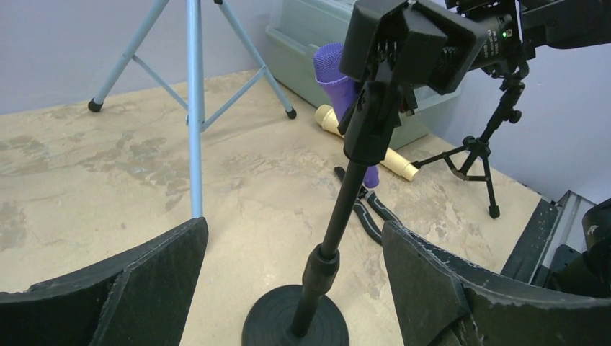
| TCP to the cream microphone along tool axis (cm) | 31 |
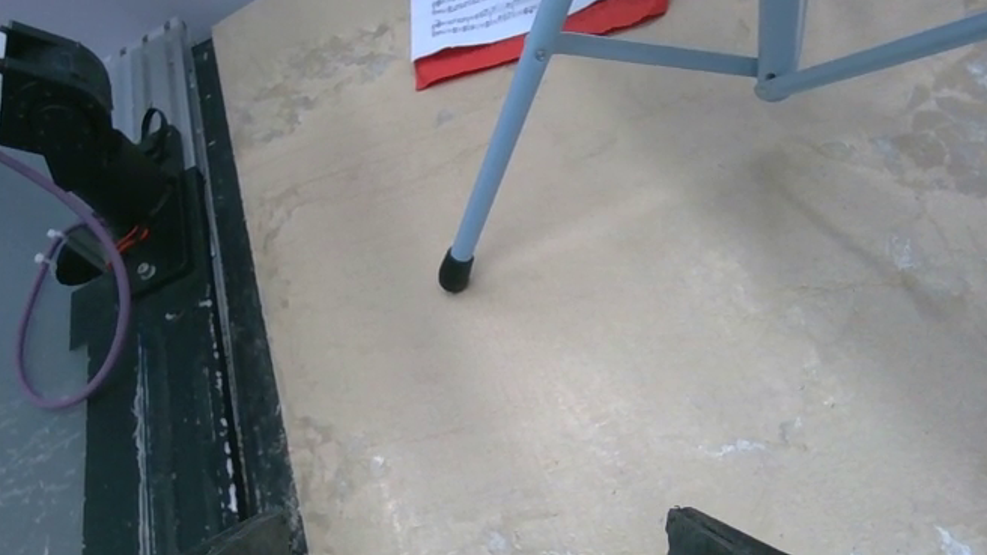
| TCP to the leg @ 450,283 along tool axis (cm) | 26 |
